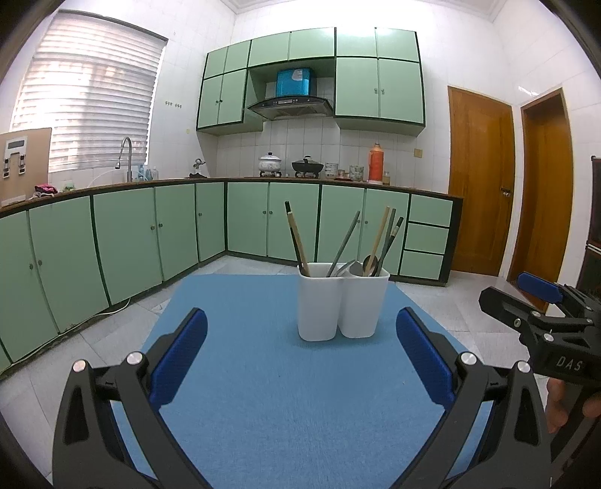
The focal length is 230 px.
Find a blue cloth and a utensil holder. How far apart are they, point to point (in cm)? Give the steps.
Blue cloth: pixel (268, 408), depth ~ 23.6 cm
Utensil holder: pixel (320, 292), depth ~ 35.1 cm
Offset across the image ~ 14.9 cm
Depth offset = 35.1 - 23.6 = 11.5 cm
Total distance = sqrt(offset across the image**2 + depth offset**2) = sqrt(14.9**2 + 11.5**2) = 18.8 cm
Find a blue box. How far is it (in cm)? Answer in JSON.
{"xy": [293, 82], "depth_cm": 191.0}
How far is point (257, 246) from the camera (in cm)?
221.2
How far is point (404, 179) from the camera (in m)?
2.13
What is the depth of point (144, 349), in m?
0.30
